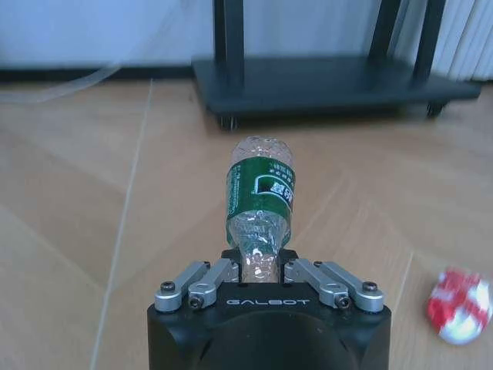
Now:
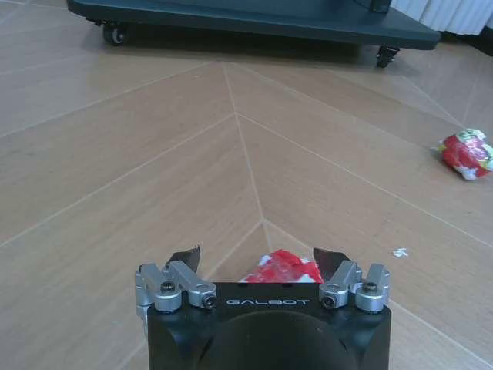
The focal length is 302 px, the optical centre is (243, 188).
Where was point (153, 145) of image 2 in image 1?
[311, 203]
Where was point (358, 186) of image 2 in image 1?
[471, 217]
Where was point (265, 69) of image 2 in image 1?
[347, 133]
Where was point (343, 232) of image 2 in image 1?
[480, 252]
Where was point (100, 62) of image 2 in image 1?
[229, 144]
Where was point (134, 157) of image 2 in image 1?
[305, 214]
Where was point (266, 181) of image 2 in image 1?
[405, 221]
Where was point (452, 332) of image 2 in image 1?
out of view
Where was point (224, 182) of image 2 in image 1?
[377, 225]
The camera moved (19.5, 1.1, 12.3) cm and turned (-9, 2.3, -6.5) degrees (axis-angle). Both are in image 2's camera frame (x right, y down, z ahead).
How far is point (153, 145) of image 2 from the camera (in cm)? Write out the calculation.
In image 1: (311, 203)
Lens distortion: small
With the camera's turn undone = (311, 203) rotated by (9, -2.3, 6.5) degrees = (299, 162)
Shift in x = 299 - 153 = 146 px
Pixels from centre = 299 - 243 = 56 px
Depth = (focal length * move right - pixels from centre * move ahead) / shift = (302 * 19.5 - 56 * 12.3) / 146 = (5889 - 688.8) / 146 = 5200.2 / 146 = 35.6 cm
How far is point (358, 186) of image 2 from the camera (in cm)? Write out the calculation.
In image 1: (471, 217)
Lens distortion: small
With the camera's turn undone = (471, 217) rotated by (9, -2.3, 6.5) degrees = (449, 193)
Shift in x = 449 - 358 = 91 px
Pixels from centre = 449 - 243 = 206 px
Depth = (focal length * move right - pixels from centre * move ahead) / shift = (302 * 19.5 - 206 * 12.3) / 91 = (5889 - 2533.8) / 91 = 3355.2 / 91 = 36.9 cm
